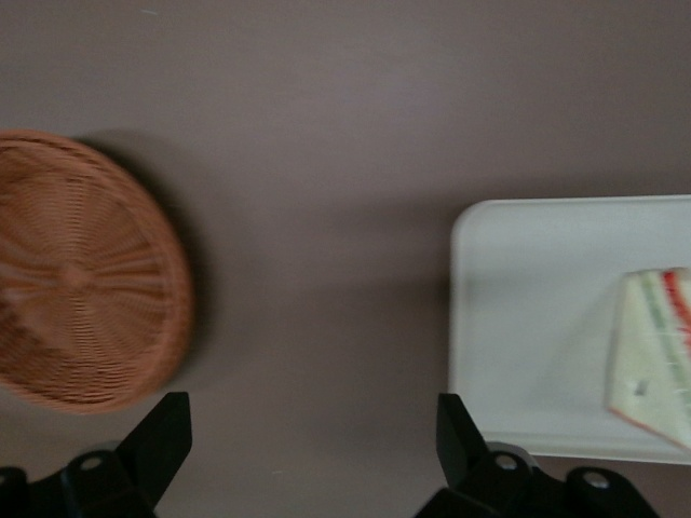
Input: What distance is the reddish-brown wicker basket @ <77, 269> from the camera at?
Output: 44.6 cm.
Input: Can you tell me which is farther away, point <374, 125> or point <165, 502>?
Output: Point <165, 502>.
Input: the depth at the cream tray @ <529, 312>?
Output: 39.8 cm.
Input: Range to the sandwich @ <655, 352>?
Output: 39.0 cm.
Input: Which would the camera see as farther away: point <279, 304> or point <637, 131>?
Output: Point <279, 304>.
